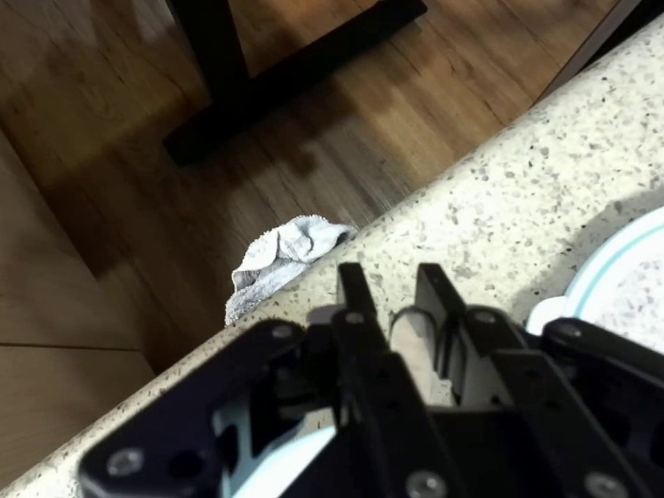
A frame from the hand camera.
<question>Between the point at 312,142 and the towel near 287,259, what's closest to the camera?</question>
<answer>The towel near 287,259.</answer>
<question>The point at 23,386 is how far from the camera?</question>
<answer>529mm.</answer>
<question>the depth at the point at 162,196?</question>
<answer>1154mm.</answer>
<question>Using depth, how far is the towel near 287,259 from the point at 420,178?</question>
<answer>868mm.</answer>
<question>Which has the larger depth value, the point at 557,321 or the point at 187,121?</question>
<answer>The point at 187,121.</answer>
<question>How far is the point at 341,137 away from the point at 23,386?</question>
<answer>858mm.</answer>
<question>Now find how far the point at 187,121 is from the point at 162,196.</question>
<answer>185mm.</answer>
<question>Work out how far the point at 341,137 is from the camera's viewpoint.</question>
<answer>1194mm.</answer>
